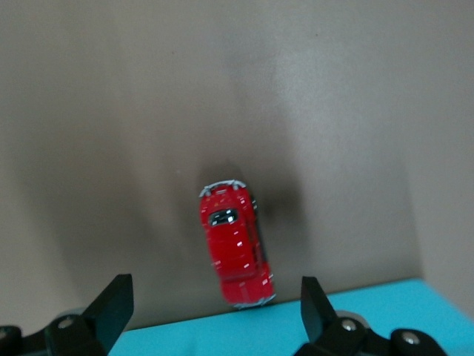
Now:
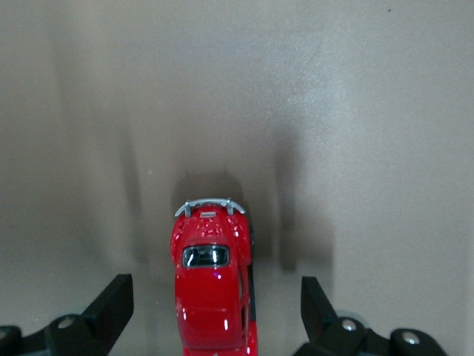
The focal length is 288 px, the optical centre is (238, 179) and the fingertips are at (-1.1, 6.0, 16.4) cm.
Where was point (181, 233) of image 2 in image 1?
[206, 208]
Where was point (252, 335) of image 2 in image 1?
[266, 271]
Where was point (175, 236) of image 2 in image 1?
[202, 211]
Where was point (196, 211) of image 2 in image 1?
[213, 191]
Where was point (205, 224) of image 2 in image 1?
[220, 198]
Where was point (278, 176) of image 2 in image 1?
[264, 159]
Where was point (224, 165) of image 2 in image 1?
[227, 158]
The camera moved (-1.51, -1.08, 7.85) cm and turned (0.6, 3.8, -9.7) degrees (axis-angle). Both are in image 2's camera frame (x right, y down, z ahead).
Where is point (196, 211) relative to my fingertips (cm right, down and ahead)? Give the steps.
Same point in image 1: (213, 191)
Lens distortion: small
With the camera's turn undone = (213, 191) rotated by (-0.6, -3.8, 9.7) degrees = (192, 188)
Disparity in y = 188 - 211 = -23 px
Pixels from centre = 188 - 179 = 9 px
Depth = (focal length · move down - pixels from centre · move ahead) / disparity = (288 · (-1.08) - 9 · 7.85) / (-23) = (-311.04 - 70.65) / (-23) = -381.69 / (-23) = 16.6 cm
Right of the camera = (x - centre x) · depth / focal length = (196 - 238) · 16.6 / 288 = -2.4 cm
Down from the camera = (y - centre y) · depth / focal length = (211 - 179) · 16.6 / 288 = 1.8 cm
From the fingertips = (right, down, depth) - fingertips = (-2.4, 1.8, 16.6) - (-1.1, 6.0, 16.4) = (-1.3, -4.2, 0.2) cm
Would closing now pinch that exact spot? no
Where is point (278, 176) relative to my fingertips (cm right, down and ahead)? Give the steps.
Same point in image 1: (264, 159)
Lens distortion: small
With the camera's turn undone = (264, 159) rotated by (-0.6, -3.8, 9.7) degrees = (248, 165)
Disparity in x = 248 - 278 = -30 px
Pixels from centre = 248 - 238 = 10 px
Depth = (focal length · move right - pixels from centre · move ahead) / disparity = (288 · (-1.51) - 10 · 7.85) / (-30) = (-434.88 - 78.5) / (-30) = -513.38 / (-30) = 17.1 cm
Right of the camera = (x - centre x) · depth / focal length = (278 - 238) · 17.1 / 288 = 2.4 cm
Down from the camera = (y - centre y) · depth / focal length = (176 - 179) · 17.1 / 288 = -0.2 cm
From the fingertips = (right, down, depth) - fingertips = (2.4, -0.2, 17.1) - (-1.1, 6.0, 16.4) = (3.5, -6.2, 0.7) cm
Would closing now pinch that exact spot? no
